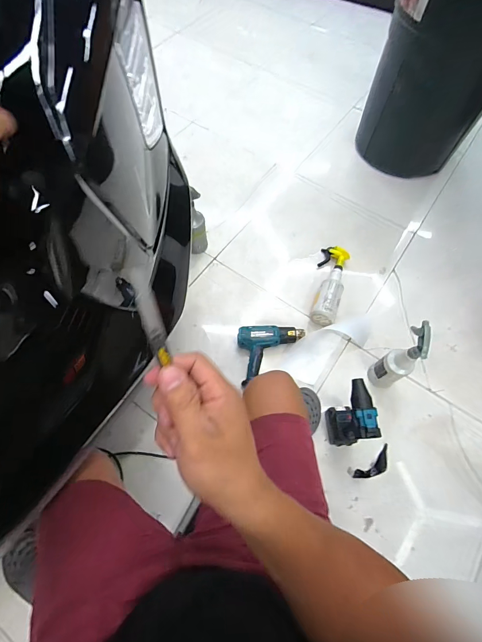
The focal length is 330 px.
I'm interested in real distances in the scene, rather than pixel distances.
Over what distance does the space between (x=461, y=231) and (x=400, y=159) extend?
1.345 ft

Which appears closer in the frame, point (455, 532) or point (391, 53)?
point (455, 532)

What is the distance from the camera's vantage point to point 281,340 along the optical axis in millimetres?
1091

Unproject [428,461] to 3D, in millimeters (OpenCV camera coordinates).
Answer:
(569, 426, 999)

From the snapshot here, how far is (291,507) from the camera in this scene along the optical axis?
26.6 cm

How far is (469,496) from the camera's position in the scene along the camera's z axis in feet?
3.17

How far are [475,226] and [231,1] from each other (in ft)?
6.51

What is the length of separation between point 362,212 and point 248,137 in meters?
0.71

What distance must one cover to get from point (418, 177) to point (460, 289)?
555mm

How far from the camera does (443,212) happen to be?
1.41 m

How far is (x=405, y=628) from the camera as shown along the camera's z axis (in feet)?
0.91

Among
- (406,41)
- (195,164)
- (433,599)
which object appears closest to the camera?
(433,599)

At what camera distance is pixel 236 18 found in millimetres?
2003

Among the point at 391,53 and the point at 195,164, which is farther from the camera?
the point at 195,164

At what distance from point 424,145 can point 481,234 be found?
1.426 ft

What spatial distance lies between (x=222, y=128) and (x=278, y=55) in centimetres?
67.9

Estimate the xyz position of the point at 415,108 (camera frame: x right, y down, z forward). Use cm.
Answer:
(67.0, -81.7, 126.5)

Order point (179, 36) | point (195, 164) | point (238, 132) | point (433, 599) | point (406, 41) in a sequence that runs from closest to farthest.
point (433, 599) < point (406, 41) < point (195, 164) < point (238, 132) < point (179, 36)

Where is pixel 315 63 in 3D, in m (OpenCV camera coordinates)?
(0.421, -1.448, 1.852)

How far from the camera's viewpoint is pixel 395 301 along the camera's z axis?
1.19 meters

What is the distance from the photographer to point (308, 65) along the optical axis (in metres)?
1.86

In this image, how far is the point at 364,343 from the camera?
113.6 cm

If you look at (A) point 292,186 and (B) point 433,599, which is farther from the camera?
(A) point 292,186
